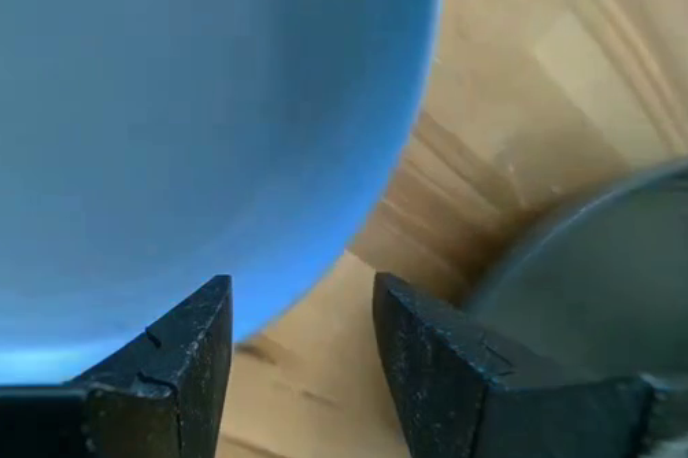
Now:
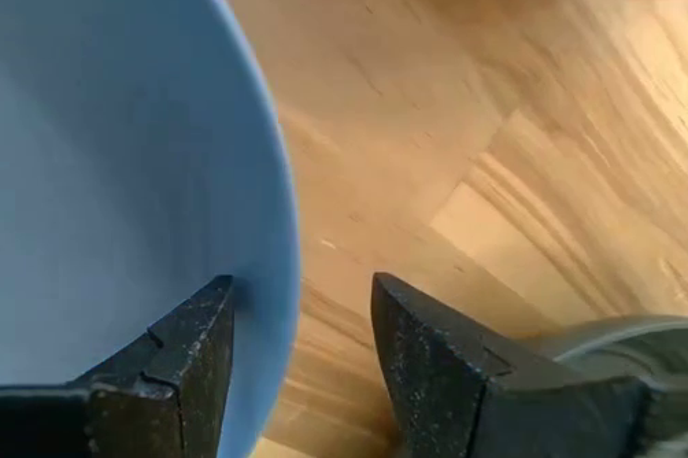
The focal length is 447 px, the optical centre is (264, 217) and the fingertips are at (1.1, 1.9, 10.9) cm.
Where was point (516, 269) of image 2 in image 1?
[607, 109]
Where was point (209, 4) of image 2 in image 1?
out of view
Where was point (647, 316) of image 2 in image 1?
out of view
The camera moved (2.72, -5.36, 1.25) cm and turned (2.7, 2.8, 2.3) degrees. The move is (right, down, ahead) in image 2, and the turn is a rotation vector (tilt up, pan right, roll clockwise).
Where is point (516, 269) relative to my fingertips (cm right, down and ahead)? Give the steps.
In image 1: (607, 109)
Lens distortion: small
Without the rotation = (607, 109) rotated by (-2.7, -2.8, -2.3) degrees = (566, 122)
Parallax in y = 122 − 269 = -147 px
Pixels from centre = 122 − 217 = -95 px
Depth = (focal length × move down − pixels from centre × move ahead) / parallax = (447 × (-5.36) − (-95) × 1.25) / (-147) = (-2395.92 − (-118.75)) / (-147) = -2277.17 / (-147) = 15.5 cm
Right of the camera = (x − centre x) × depth / focal length = (516 − 264) × 15.5 / 447 = 8.7 cm
Down from the camera = (y − centre y) × depth / focal length = (269 − 217) × 15.5 / 447 = 1.8 cm
Offset = (right, down, depth) − fingertips = (8.7, 1.8, 15.5) − (1.1, 1.9, 10.9) = (7.6, -0.1, 4.6) cm
Between the fingers? no
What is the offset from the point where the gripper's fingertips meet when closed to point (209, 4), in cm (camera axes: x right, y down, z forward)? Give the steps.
In image 1: out of view, so can't triangulate
Estimated depth ≈ 9.9 cm
Right of the camera = (x − centre x) × depth / focal length = (209 − 264) × 9.9 / 447 = -1.2 cm
Down from the camera = (y − centre y) × depth / focal length = (4 − 217) × 9.9 / 447 = -4.7 cm
Offset = (right, down, depth) − fingertips = (-1.2, -4.7, 9.9) − (1.1, 1.9, 10.9) = (-2.3, -6.6, -1.0) cm
Between the fingers? no
